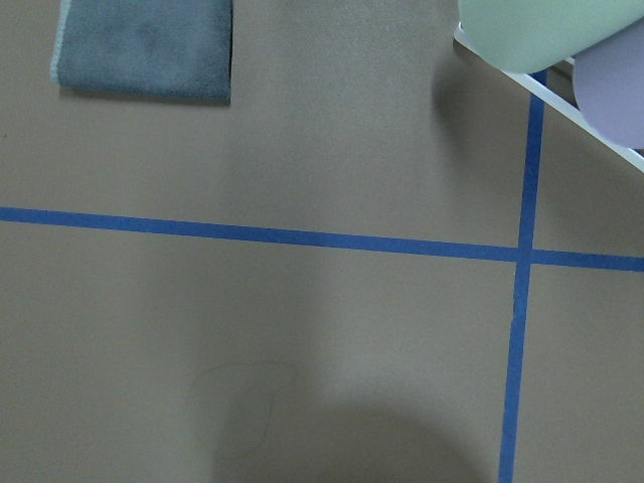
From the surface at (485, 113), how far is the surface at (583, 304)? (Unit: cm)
About 14.9 cm, straight-line.
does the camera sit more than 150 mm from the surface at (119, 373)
Yes
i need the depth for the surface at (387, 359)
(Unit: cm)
Around 32.7 cm.
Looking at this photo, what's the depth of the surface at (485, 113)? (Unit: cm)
Roughly 32.5 cm from the viewpoint.
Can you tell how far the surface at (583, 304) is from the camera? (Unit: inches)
12.7 in or so.
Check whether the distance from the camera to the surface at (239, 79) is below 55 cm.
Yes
